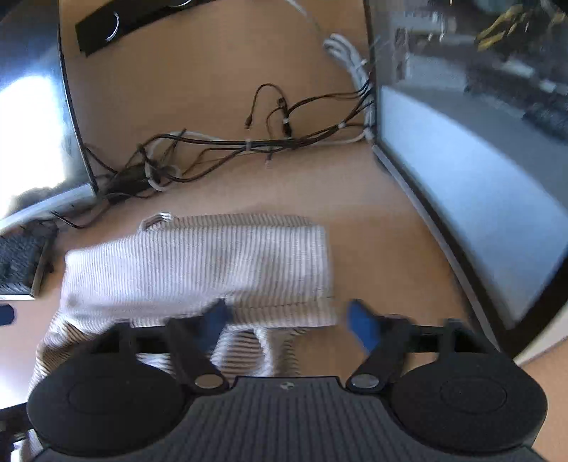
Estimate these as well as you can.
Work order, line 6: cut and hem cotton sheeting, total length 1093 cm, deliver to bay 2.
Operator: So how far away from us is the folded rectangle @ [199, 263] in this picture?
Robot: Roughly 6.7 in from the viewpoint.
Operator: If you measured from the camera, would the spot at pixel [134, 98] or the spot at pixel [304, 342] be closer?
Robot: The spot at pixel [304, 342] is closer.
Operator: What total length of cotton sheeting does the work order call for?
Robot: 1093 cm
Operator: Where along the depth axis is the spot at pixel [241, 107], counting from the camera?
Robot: Estimated at 15.7 in.
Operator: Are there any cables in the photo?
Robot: Yes, several cables
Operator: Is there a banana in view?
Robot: No, there is no banana in view.
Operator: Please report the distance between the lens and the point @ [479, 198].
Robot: 6.0 in.
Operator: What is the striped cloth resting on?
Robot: The striped cloth is resting on a light wooden surface.
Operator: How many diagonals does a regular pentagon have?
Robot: Five diagonals
